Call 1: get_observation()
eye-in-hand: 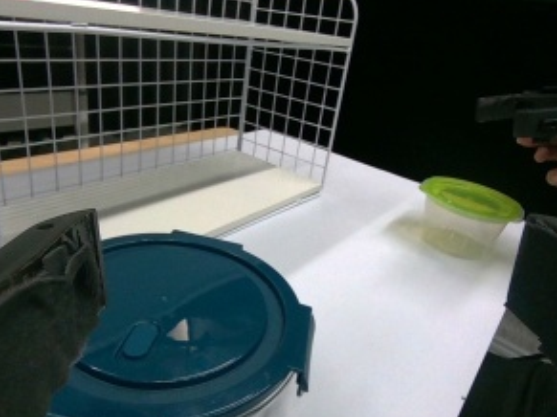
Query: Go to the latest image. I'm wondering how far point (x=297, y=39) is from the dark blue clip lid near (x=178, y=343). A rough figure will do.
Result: about 0.31 metres
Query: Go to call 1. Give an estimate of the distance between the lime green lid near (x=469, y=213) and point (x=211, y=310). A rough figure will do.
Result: about 0.32 metres
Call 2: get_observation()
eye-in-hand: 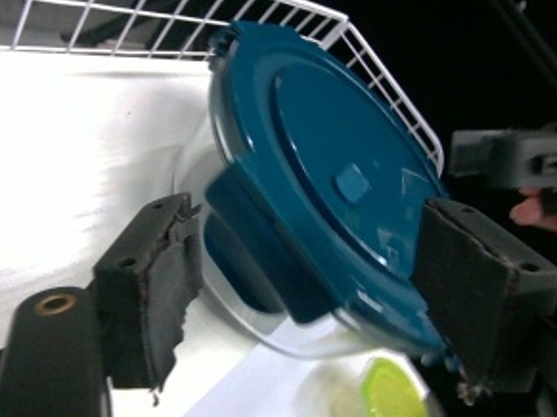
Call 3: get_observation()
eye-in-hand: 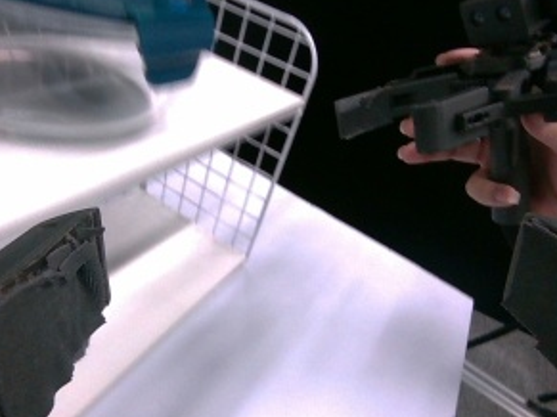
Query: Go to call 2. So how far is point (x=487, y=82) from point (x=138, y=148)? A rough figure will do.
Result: about 0.94 metres
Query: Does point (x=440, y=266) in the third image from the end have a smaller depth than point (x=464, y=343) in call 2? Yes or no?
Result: no
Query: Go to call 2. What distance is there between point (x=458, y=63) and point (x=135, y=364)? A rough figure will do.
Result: about 1.18 metres
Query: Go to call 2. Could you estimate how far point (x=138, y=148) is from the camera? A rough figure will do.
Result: about 0.45 metres
